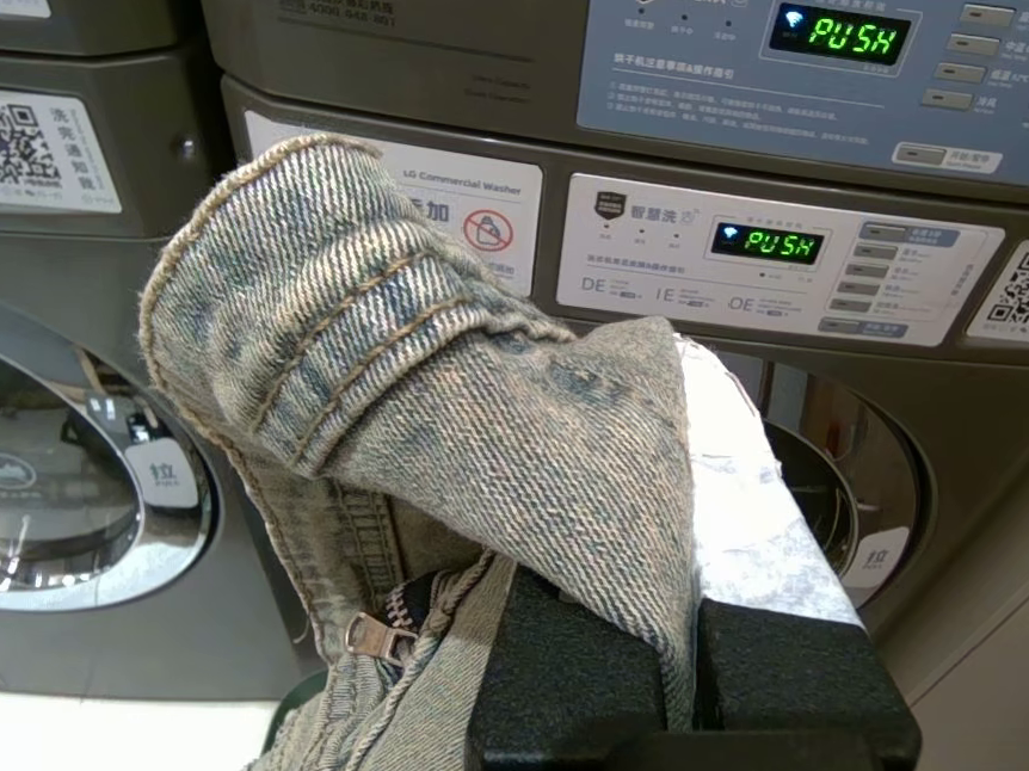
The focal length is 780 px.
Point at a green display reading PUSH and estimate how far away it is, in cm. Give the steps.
Pixel: (823, 32)
Opposite edges: (775, 25), (904, 44)
Apparent size = sqrt((904 - 775)**2 + (44 - 25)**2) = 130 px
True size ~ 7.0 cm
Distance = focal length * true size / apparent size = 780 * 7.0 / 130 = 42.0 cm
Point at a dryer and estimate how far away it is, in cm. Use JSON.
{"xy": [903, 166], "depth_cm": 46.6}
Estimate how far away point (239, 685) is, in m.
1.105
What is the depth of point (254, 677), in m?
1.089
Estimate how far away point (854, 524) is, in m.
0.756
